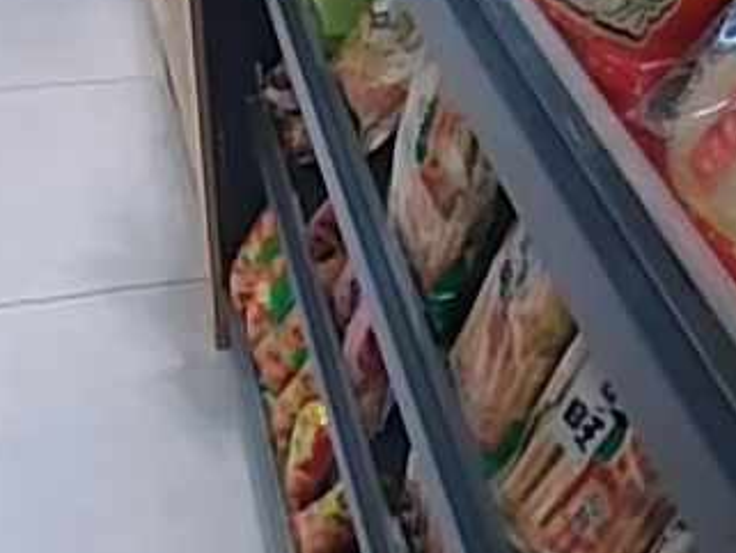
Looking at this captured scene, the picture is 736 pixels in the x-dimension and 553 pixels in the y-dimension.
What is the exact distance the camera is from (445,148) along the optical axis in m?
0.78

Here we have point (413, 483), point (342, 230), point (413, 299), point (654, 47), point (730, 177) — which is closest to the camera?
point (730, 177)

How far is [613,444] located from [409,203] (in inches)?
10.00

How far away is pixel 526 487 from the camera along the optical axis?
697mm

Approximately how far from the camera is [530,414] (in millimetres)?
697

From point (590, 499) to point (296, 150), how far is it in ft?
2.75

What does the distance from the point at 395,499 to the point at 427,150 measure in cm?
39.0

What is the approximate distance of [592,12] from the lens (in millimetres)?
485

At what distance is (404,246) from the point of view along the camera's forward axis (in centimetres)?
83.8

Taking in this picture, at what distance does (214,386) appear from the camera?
5.543 ft

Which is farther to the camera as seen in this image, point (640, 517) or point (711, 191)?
point (640, 517)

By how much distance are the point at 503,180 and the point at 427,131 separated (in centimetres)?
7.2

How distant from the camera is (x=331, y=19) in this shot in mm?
1078

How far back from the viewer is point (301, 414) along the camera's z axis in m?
1.42

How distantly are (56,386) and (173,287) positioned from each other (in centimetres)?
20.4

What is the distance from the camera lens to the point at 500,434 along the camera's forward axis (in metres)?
0.73

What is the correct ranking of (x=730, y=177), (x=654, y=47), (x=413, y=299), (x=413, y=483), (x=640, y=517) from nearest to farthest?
(x=730, y=177), (x=654, y=47), (x=640, y=517), (x=413, y=299), (x=413, y=483)

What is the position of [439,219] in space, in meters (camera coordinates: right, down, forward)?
(0.044, -0.035, 0.795)

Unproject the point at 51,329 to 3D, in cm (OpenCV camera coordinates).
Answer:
(-43.5, 7.2, 185.6)

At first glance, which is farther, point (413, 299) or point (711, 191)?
point (413, 299)

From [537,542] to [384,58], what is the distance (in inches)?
16.37

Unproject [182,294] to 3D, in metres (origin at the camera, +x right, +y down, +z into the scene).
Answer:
(-0.248, 0.024, 1.786)

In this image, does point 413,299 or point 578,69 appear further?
point 413,299
